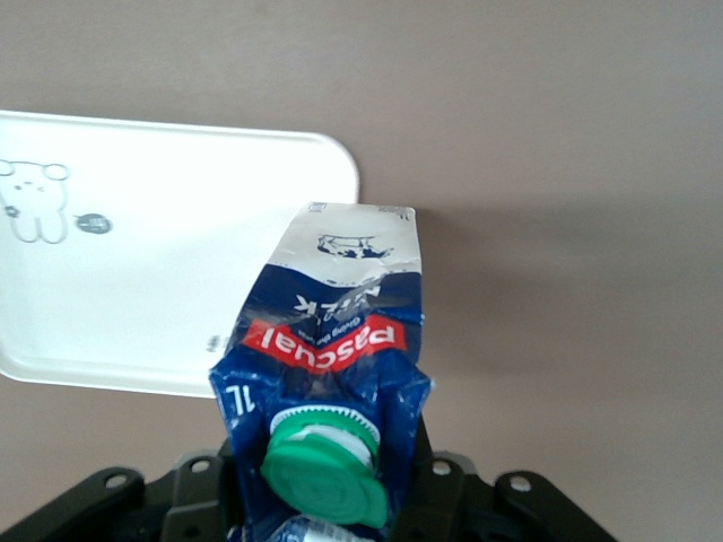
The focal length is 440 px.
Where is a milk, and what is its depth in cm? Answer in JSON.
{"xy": [334, 339], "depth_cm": 13.4}
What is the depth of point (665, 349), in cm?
35.5
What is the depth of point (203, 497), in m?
0.103
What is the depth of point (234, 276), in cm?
34.6
